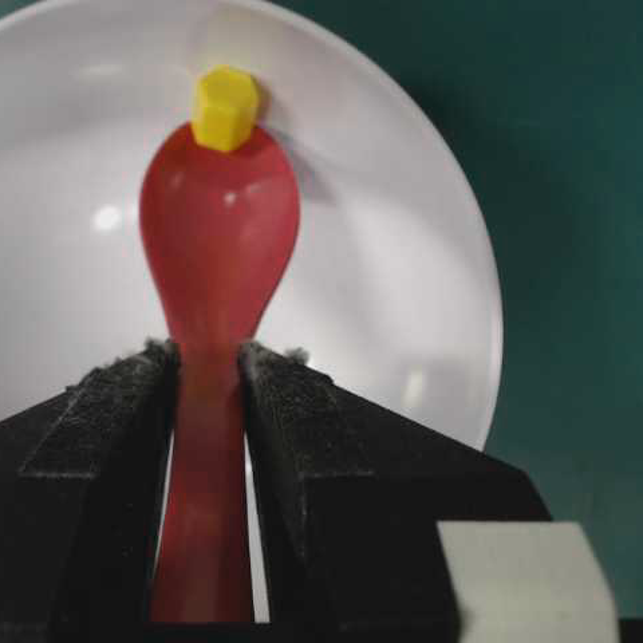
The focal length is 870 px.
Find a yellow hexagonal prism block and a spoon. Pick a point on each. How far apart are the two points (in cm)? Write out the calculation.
Yellow hexagonal prism block: at (227, 97), depth ≈ 19.8 cm
Spoon: at (219, 213), depth ≈ 19.1 cm
Difference across the image ≈ 2.7 cm
Depth difference = 19.8 - 19.1 = 0.7 cm
Straight-line distance = √(difference across the image² + depth difference²) = √(2.7² + 0.7²) = 2.8 cm
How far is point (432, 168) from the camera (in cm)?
19.4
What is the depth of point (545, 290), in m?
0.246
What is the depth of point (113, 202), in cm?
24.1
